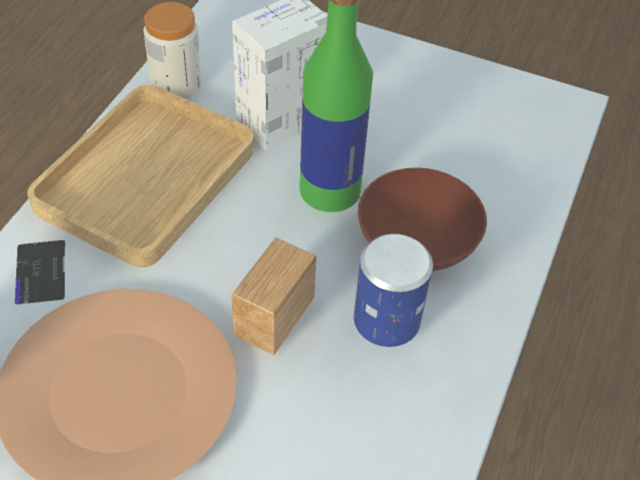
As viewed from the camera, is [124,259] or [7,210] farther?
[7,210]

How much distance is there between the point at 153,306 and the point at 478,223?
382 millimetres

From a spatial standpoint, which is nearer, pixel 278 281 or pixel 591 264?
pixel 278 281

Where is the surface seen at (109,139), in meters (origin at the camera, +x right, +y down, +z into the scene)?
(-0.268, -0.128, 1.191)

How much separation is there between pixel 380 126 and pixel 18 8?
4.826 feet

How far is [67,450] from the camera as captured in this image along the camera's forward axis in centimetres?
91.3

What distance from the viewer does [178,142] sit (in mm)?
1192

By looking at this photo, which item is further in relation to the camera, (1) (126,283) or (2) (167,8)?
(2) (167,8)

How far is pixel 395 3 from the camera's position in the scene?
243.0cm

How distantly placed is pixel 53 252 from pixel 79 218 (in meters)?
0.055

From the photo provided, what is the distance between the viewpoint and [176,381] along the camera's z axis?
3.183 ft

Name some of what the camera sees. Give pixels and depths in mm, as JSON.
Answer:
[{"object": "tray", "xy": [142, 174], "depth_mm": 1155}, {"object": "can", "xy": [392, 289], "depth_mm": 928}]

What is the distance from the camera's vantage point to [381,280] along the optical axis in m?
0.931

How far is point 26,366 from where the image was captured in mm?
965

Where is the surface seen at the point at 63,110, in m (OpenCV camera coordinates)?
(-0.584, -0.295, 2.129)

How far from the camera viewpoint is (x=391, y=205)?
1124 mm

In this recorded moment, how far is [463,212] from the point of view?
43.69 inches

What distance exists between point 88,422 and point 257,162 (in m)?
0.401
